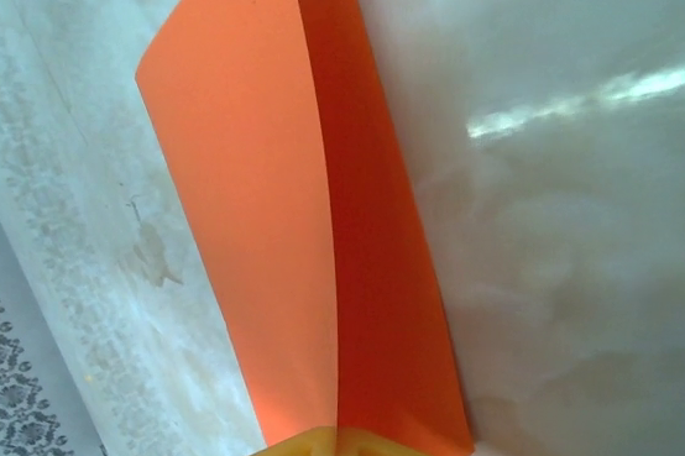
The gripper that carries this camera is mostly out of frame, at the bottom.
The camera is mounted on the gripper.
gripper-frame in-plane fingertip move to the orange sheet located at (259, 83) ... 1.5 cm left, 6.4 cm up
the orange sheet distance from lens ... 9.3 cm
